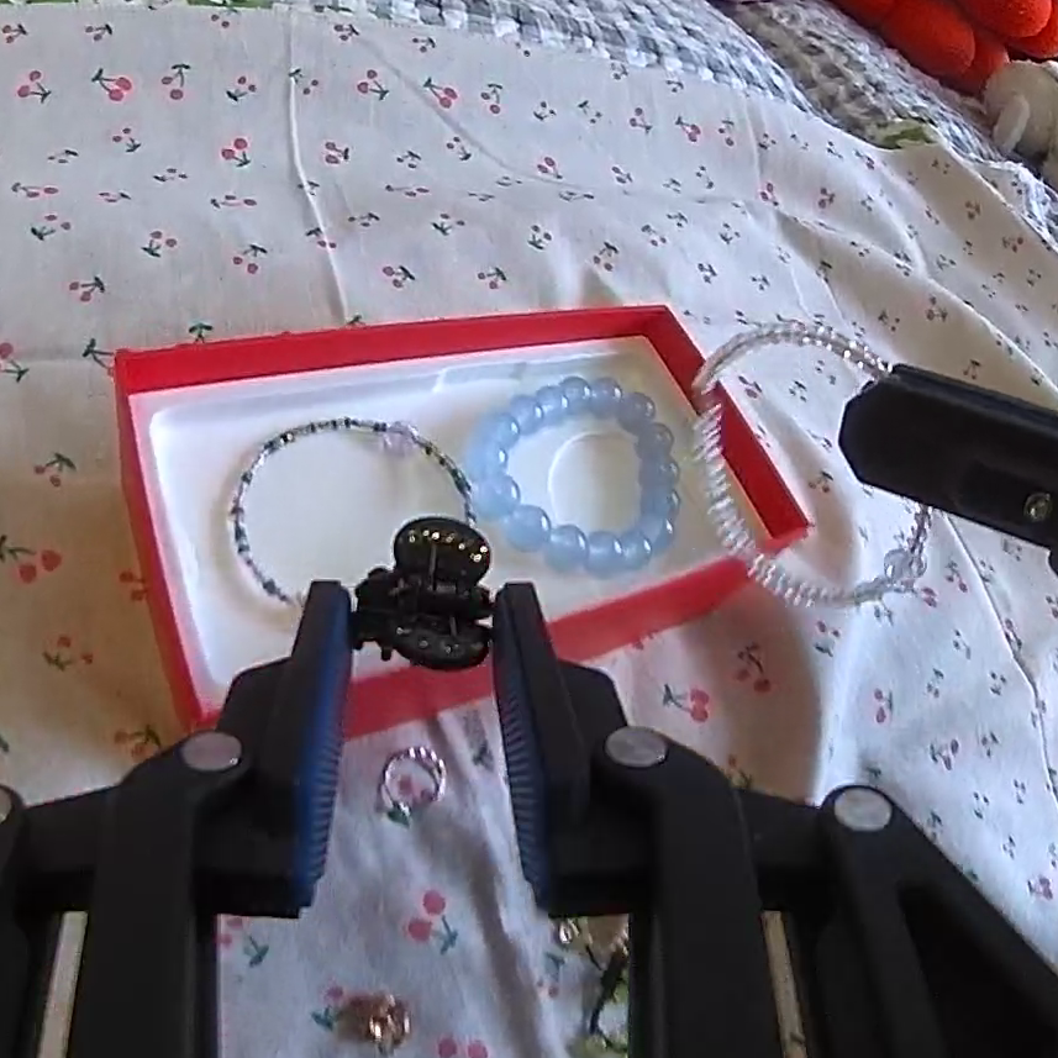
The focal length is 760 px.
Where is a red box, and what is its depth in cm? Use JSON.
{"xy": [226, 361], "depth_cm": 18.7}
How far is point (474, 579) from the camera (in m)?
0.12
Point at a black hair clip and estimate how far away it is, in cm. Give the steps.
Pixel: (425, 611)
Edge pixels: (355, 588), (490, 596)
Size in pixels = sqrt((490 - 355)^2 + (596 - 588)^2) = 135 px
Actual size ≈ 2.1 cm
Distance from the camera = focal length * actual size / size in pixels = 760 * 2.1 / 135 = 11.8 cm
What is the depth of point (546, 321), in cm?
22.8
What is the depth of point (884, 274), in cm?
37.3
